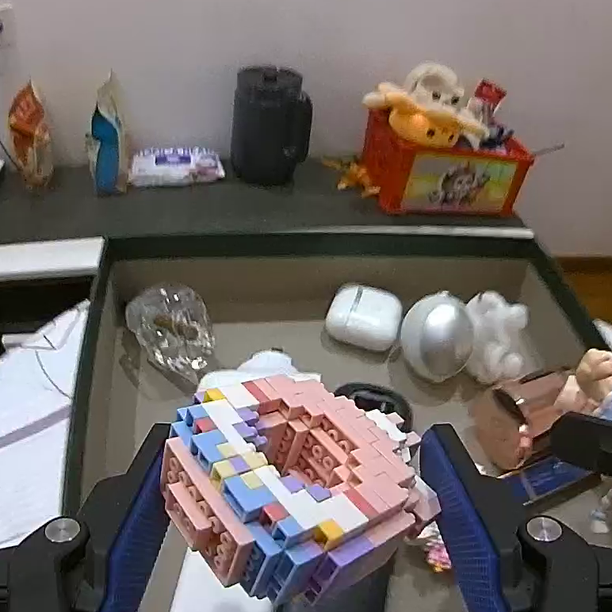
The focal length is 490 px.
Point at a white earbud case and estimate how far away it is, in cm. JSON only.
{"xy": [363, 315], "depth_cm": 28.2}
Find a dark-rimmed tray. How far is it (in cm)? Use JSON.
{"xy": [88, 357], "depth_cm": 20.9}
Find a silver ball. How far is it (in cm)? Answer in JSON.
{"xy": [436, 335], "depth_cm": 25.7}
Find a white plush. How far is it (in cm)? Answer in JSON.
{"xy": [499, 334], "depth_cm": 25.3}
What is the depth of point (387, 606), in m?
0.185
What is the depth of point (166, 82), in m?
0.918
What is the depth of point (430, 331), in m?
0.258
